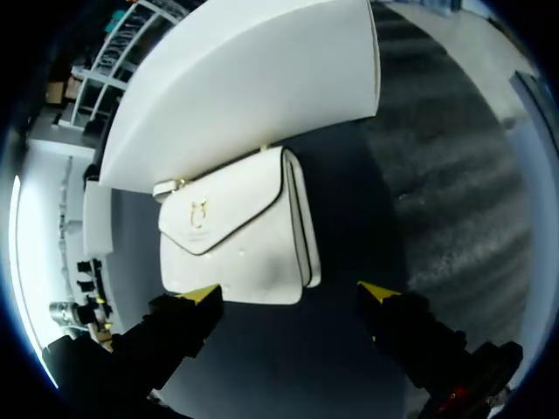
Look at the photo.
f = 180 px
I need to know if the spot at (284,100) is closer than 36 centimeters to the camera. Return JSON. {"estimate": true}
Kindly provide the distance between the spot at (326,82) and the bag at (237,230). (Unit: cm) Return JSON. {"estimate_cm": 14.9}
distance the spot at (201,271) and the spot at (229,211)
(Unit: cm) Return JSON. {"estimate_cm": 7.1}
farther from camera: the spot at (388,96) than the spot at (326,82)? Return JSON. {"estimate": true}
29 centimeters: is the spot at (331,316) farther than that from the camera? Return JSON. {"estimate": false}
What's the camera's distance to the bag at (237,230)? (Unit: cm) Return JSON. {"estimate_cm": 15.1}
